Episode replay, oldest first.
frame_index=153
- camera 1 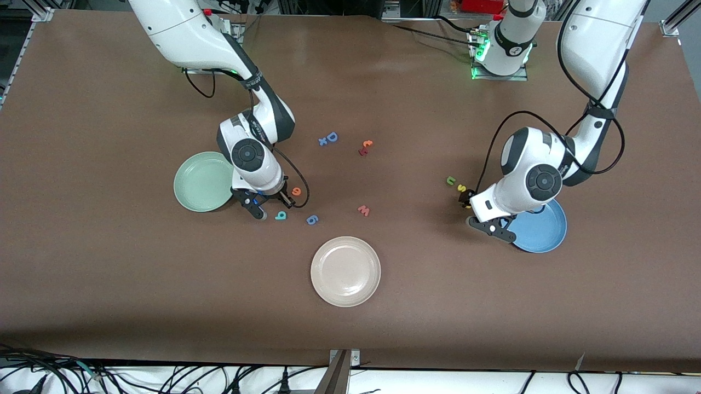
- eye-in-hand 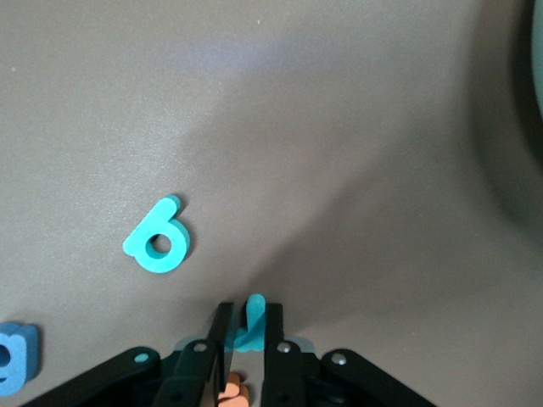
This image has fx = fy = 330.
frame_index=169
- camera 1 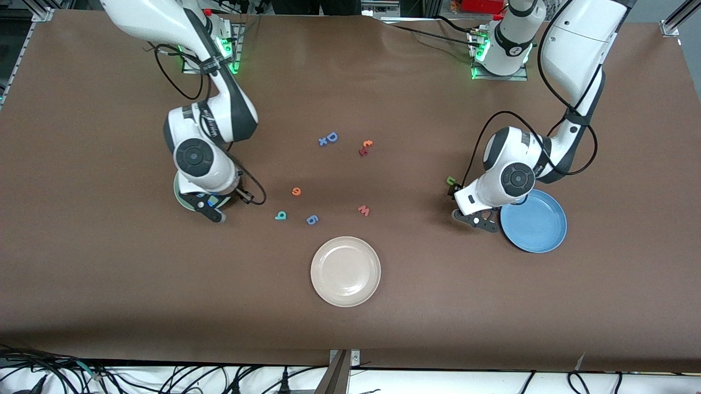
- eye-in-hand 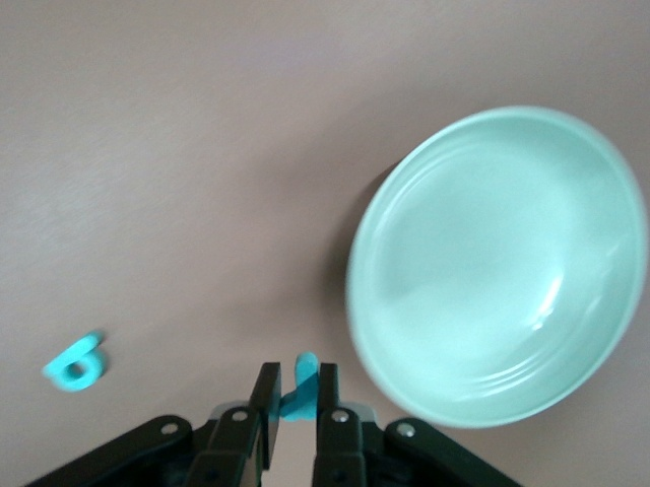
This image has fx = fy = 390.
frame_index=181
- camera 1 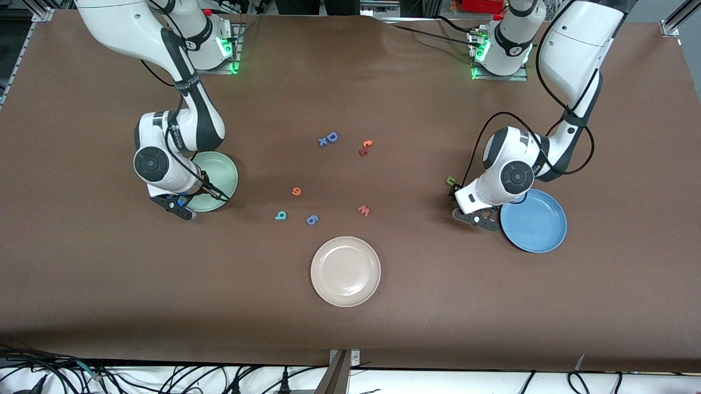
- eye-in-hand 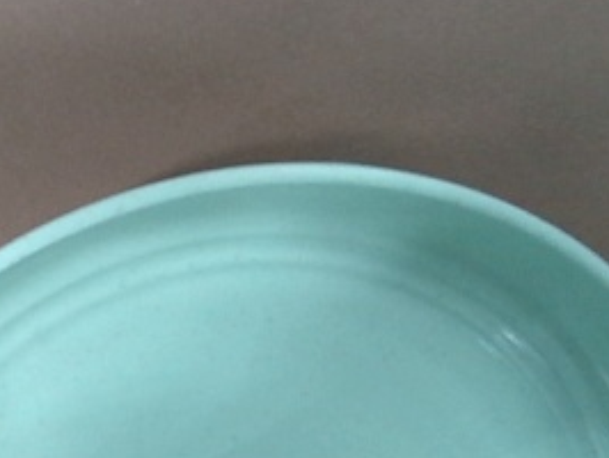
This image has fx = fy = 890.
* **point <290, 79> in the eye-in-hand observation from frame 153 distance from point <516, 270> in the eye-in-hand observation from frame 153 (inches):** 5.5
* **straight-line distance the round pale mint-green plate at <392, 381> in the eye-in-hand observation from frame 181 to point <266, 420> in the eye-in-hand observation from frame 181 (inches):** 1.1
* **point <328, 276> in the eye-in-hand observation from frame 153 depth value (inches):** 6.1
